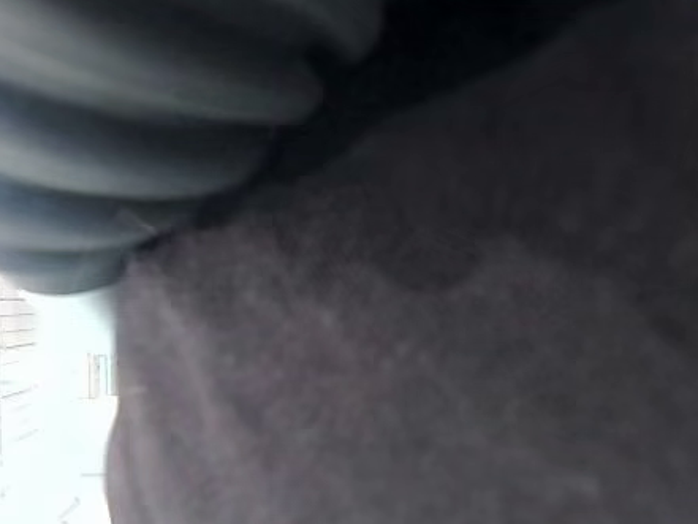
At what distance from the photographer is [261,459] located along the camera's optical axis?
68mm

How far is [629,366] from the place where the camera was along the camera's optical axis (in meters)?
0.060

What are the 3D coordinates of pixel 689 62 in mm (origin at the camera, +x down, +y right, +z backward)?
(-33, 57, -89)

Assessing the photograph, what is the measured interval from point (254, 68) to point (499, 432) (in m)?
0.054

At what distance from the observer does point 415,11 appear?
7.8 centimetres

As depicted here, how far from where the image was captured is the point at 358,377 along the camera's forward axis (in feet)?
0.218

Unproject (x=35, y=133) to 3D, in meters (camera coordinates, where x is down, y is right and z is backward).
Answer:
(-0.016, -0.039, -0.065)

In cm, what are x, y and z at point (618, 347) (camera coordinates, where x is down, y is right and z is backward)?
(1.1, 3.4, -6.2)

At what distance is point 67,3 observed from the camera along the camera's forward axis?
0.177 feet

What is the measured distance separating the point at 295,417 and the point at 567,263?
43mm

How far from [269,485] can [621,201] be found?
0.062 m

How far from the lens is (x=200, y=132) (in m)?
0.070

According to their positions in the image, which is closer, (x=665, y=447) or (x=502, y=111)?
(x=665, y=447)

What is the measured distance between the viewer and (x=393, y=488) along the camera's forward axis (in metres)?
0.059

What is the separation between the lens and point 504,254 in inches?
2.69

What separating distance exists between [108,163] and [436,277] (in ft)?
0.151

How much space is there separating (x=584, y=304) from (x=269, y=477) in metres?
0.048

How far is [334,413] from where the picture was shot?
0.066 metres

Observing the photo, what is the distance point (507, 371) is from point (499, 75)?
0.046 meters
